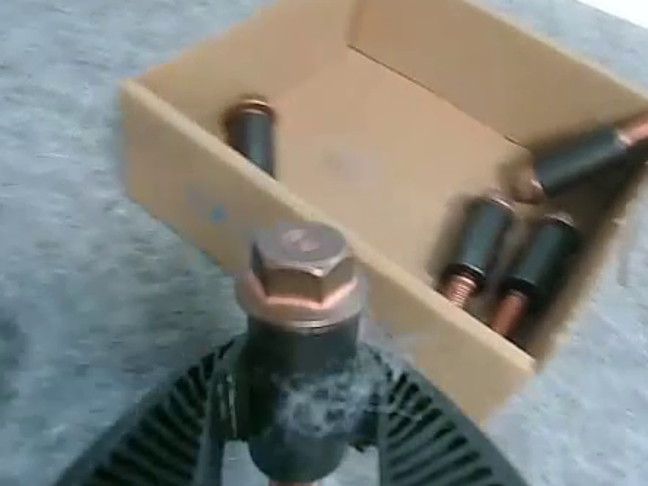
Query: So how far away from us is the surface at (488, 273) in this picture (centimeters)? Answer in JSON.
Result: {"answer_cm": 23.7}
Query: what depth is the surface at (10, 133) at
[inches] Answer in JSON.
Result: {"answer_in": 10.2}
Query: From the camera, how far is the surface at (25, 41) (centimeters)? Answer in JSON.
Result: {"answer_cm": 29.6}
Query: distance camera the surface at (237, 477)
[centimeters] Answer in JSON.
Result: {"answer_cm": 19.2}
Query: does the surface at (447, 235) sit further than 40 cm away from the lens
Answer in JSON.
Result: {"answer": false}
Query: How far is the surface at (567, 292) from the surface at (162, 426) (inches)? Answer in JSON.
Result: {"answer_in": 6.2}
